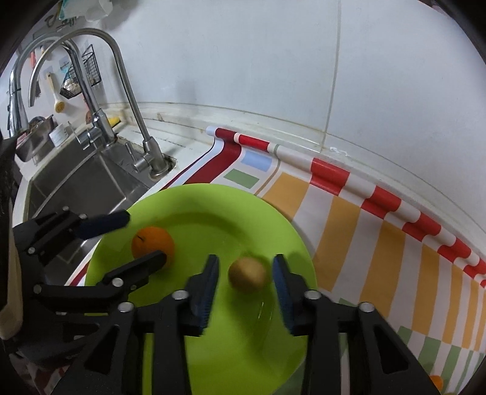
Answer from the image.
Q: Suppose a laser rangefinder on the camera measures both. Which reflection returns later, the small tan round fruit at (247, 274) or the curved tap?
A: The curved tap
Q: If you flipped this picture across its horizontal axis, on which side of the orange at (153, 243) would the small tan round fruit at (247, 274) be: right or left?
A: Right
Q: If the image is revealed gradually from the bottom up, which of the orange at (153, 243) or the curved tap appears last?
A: The curved tap
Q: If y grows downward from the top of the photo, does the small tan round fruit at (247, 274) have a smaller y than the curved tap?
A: No
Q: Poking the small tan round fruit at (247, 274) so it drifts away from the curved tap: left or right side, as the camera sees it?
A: Left
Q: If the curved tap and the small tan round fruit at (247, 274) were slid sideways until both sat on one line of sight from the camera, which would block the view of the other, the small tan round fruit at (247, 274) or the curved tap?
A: The small tan round fruit
